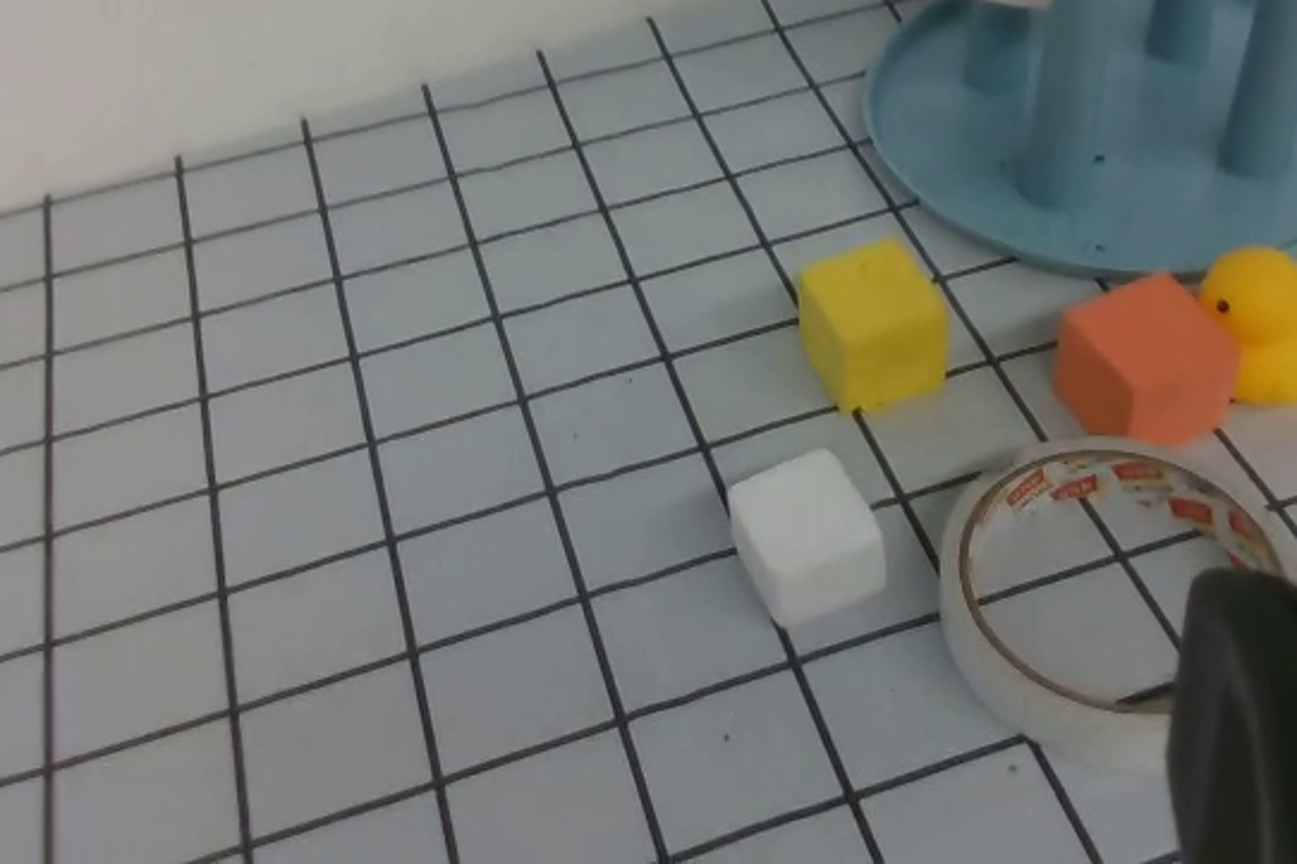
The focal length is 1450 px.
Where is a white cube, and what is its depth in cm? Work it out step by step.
Pixel: (805, 527)
Edge pixels: (778, 468), (837, 606)
Apparent size = √((837 - 778)² + (606 - 468)²) = 150 px
Real size ≈ 4.0 cm
Distance from the camera = focal length × real size / apparent size = 1450 × 4.0 / 150 = 38.7 cm
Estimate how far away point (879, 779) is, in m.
0.36
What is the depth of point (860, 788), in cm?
36.2
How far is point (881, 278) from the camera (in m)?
0.44
